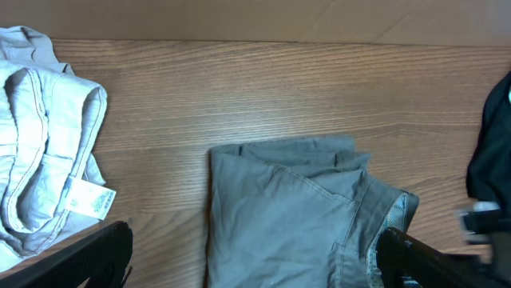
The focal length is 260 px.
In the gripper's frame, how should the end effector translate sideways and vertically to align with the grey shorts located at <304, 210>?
71 millimetres right, then 183 millimetres down

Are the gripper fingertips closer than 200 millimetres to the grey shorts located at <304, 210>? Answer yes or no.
No

